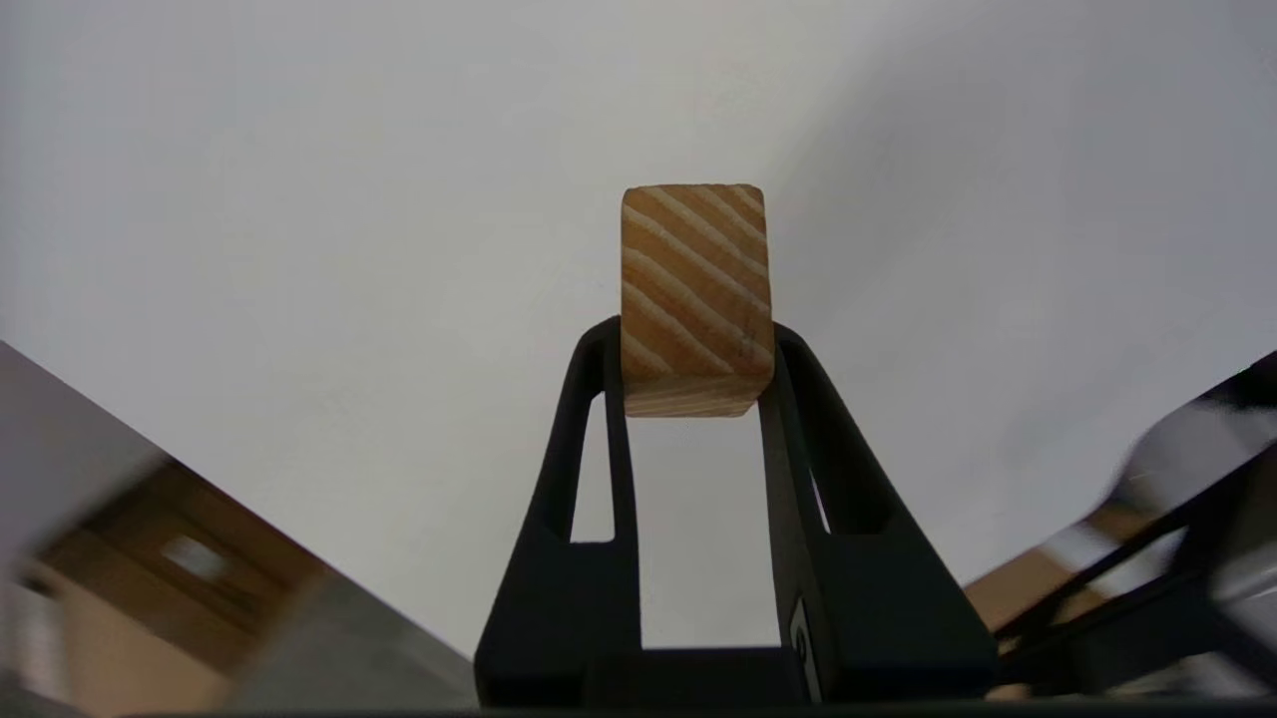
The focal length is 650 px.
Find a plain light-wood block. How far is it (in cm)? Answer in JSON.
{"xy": [695, 288], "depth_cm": 11.1}
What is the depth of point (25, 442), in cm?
61.1
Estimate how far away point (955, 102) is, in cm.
23.9
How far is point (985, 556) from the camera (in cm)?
33.3
